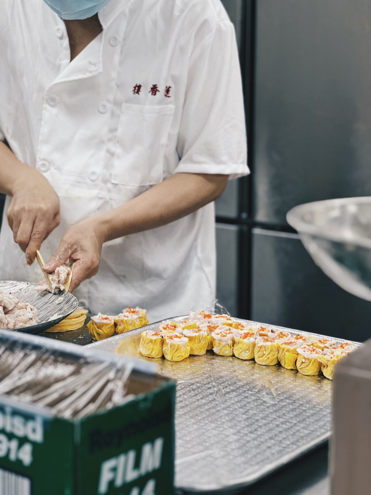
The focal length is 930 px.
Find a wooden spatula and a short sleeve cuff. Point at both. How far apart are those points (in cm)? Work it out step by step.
Wooden spatula: at (44, 273), depth ≈ 169.7 cm
Short sleeve cuff: at (213, 169), depth ≈ 196.2 cm
Gap in the image plane ≈ 38.0 cm
Depth gap = 196.2 - 169.7 = 26.5 cm
Total distance = √(gap in the image plane² + depth gap²) = √(38.0² + 26.5²) = 46.3 cm
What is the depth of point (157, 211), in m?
1.915
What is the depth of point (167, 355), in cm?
152.7
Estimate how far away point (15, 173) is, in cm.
194.8
